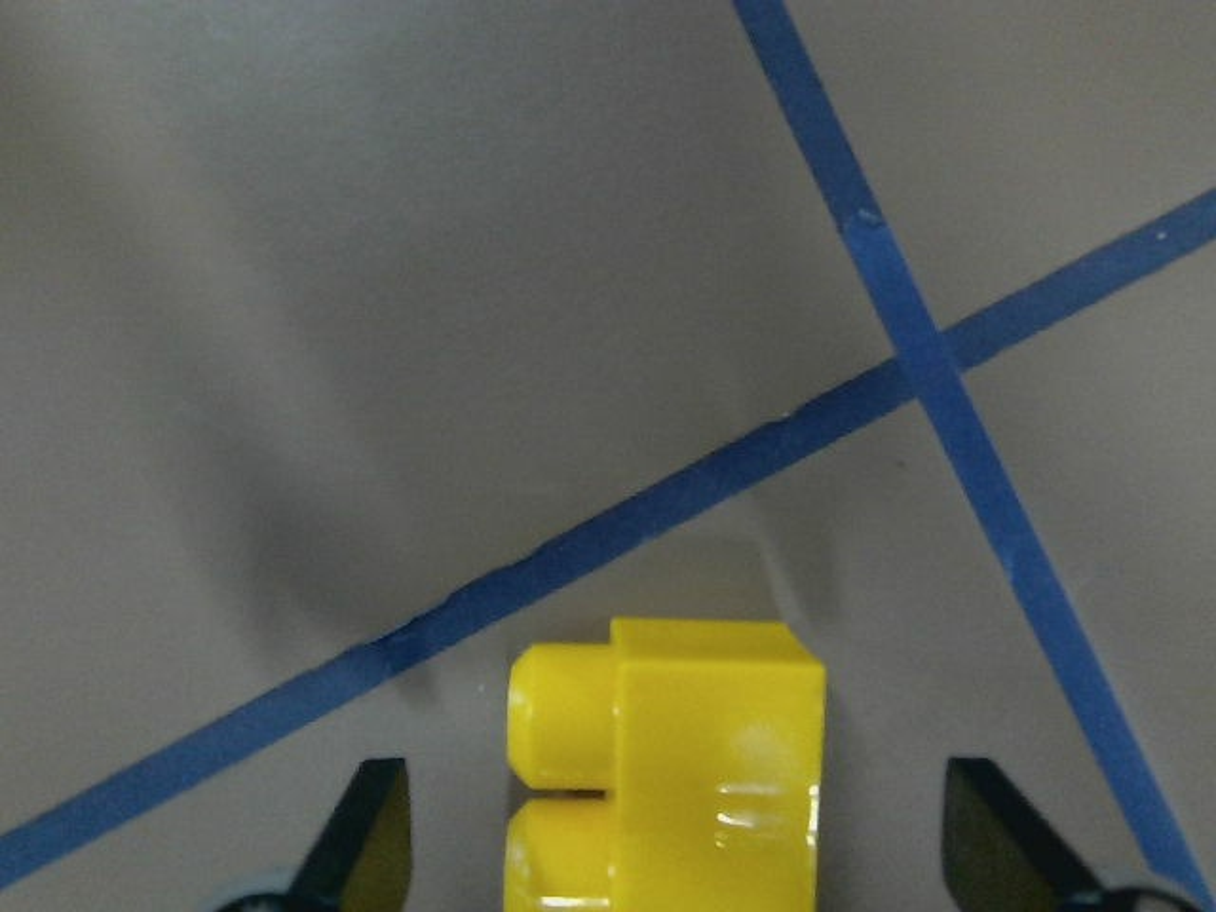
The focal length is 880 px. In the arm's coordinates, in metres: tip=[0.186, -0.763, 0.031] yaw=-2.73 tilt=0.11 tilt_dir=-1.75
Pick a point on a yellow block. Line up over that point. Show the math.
Yellow block: pixel (690, 721)
Where the gripper would land: (681, 775)
Gap right in the image: about 0.002 m
Gap up in the image: about 0.011 m
Image right, in the arm's axes = (cos(yaw), sin(yaw)) = (cos(-2.73), sin(-2.73)) = (-0.916, -0.400)
Image up, in the arm's axes = (-sin(yaw), cos(yaw)) = (0.400, -0.916)
Move = gap right * image right + gap up * image up = 0.002 * (-0.916, -0.400) + 0.011 * (0.400, -0.916) = (0.003, -0.011) m
Target = tip + move = (0.186, -0.763) + (0.003, -0.011) = (0.189, -0.774) m
Length of the move = sqrt(0.003^2 + (-0.011)^2) = 0.011 m
Lined up to begin with (within 0.02 m)? 0.011 < 0.02, so yes
